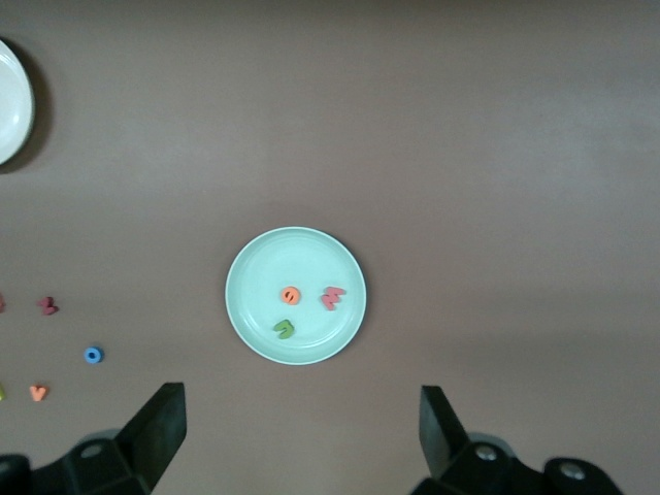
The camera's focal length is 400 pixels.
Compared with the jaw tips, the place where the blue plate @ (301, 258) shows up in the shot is higher.
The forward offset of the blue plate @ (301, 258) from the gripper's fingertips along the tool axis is 40.8 cm.
